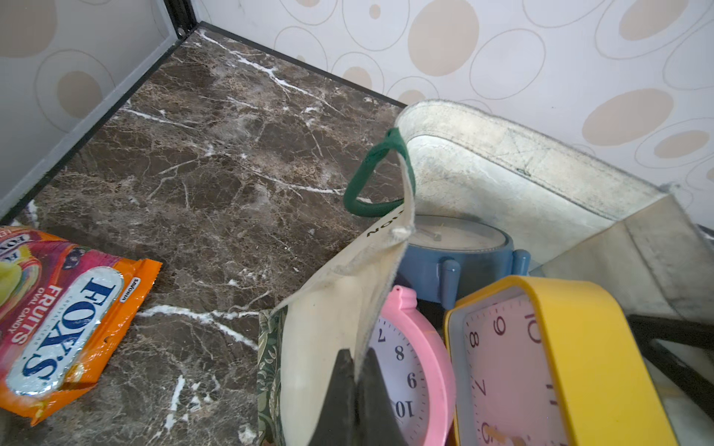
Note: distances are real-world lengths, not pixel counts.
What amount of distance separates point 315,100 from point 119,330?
1.208ft

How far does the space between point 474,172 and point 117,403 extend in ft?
1.214

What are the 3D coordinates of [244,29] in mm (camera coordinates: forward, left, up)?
(449, 197, 326)

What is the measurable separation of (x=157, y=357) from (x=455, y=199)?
0.322 m

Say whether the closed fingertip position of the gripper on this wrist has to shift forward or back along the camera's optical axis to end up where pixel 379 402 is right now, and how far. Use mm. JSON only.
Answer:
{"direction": "back", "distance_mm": 27}

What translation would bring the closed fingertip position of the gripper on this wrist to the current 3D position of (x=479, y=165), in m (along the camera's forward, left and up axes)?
(0.120, -0.109, 0.097)

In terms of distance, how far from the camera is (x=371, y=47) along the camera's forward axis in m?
0.424

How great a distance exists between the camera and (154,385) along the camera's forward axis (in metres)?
0.231

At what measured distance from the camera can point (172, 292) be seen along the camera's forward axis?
0.862ft

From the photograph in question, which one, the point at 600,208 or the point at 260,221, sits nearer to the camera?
the point at 600,208

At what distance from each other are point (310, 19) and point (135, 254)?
1.342 ft

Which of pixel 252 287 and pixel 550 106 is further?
pixel 550 106

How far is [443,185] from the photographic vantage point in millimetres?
241

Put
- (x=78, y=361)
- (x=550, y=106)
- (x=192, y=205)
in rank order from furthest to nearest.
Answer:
(x=550, y=106), (x=192, y=205), (x=78, y=361)

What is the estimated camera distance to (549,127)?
458mm

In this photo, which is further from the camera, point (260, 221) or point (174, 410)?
point (260, 221)

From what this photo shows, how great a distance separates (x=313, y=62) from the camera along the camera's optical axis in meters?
0.468

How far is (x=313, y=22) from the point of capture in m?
0.413

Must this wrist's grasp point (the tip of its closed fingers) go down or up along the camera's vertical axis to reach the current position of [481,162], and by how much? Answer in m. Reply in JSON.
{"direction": "up", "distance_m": 0.099}

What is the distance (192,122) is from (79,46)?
0.528 feet

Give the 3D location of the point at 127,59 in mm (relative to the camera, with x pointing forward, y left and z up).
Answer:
(392, 356, 241)

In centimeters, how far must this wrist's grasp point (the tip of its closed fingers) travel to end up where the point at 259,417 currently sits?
20.7

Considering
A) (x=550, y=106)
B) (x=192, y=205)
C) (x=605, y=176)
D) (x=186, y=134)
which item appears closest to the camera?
(x=605, y=176)

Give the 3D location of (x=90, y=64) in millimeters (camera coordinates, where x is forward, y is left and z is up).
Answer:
(344, 364, 205)

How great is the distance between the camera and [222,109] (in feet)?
1.202

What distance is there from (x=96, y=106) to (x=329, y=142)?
1.138ft

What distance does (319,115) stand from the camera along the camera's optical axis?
40.1 cm
